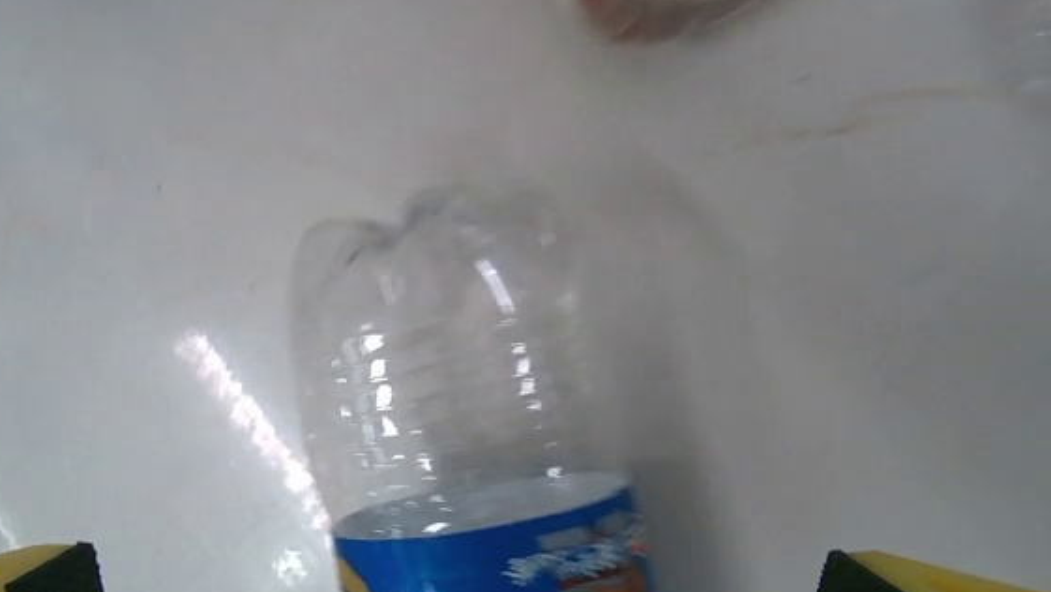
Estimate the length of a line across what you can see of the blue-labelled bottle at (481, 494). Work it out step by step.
Actual size ≈ 7.1 cm
Opposite edges: (332, 525), (625, 465)
Apparent size = √((625 - 332)² + (525 - 465)²) = 299 px
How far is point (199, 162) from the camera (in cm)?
21.2
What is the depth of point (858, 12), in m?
0.164
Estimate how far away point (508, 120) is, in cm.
18.6
